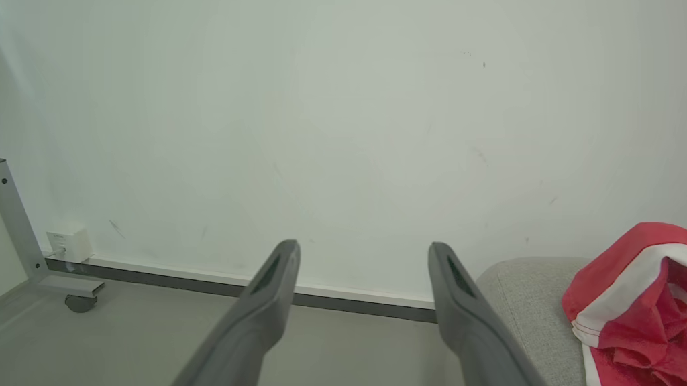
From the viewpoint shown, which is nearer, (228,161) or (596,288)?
(596,288)

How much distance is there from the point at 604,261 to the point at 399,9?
515 millimetres

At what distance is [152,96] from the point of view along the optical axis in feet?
2.480

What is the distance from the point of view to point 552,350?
11.56 inches

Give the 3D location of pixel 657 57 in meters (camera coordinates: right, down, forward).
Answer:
(0.528, -0.231, 0.521)

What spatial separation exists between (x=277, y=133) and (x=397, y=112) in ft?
0.835

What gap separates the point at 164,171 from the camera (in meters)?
0.811

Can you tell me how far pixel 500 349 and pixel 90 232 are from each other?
3.710ft

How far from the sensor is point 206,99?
0.730 metres

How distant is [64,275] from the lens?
90.8 cm

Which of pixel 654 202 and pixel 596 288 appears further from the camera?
pixel 654 202

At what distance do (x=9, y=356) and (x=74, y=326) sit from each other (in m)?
0.129

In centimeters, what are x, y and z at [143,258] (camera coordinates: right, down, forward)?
(-54.8, 18.1, 91.8)

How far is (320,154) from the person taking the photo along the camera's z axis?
2.345 feet

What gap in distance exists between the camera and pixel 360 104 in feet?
2.178

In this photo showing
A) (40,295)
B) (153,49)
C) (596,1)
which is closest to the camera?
(596,1)

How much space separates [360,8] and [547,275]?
535mm

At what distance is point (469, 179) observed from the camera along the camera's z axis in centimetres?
66.2

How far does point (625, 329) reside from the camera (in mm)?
250

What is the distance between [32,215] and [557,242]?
4.495ft

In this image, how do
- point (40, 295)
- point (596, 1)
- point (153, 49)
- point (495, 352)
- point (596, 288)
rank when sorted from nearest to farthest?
point (495, 352)
point (596, 288)
point (596, 1)
point (153, 49)
point (40, 295)

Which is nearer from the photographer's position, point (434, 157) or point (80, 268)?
point (434, 157)

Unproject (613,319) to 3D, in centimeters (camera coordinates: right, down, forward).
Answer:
(23.7, 11.0, 25.6)
